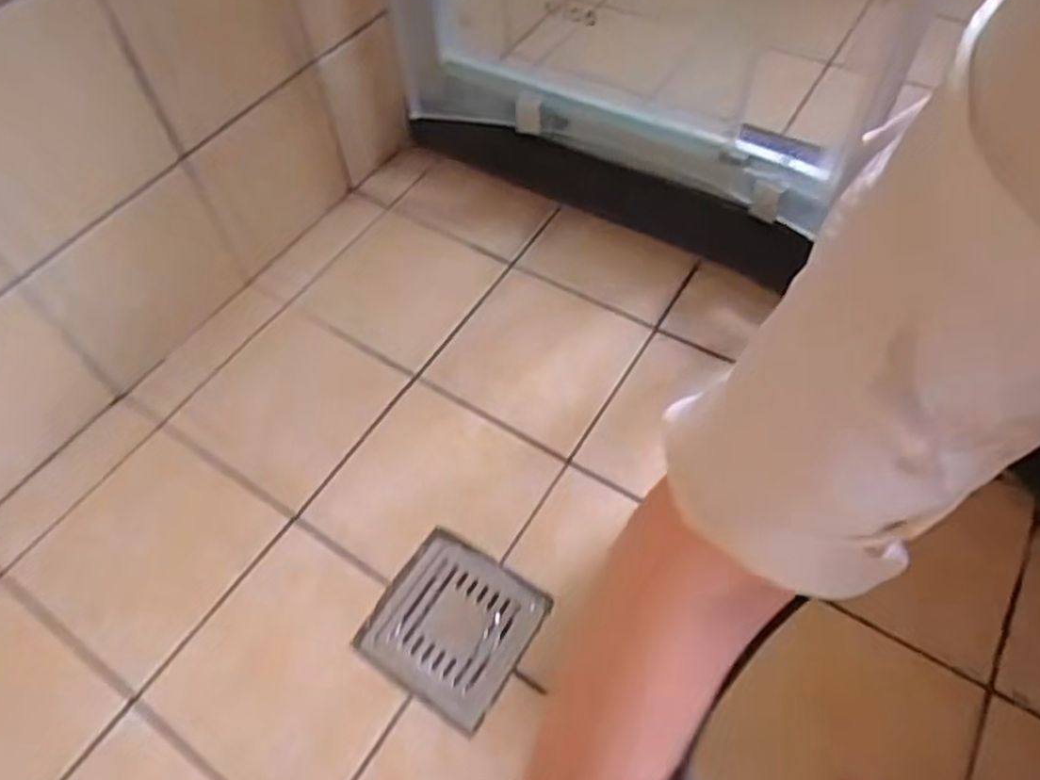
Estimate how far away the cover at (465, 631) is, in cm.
49.5
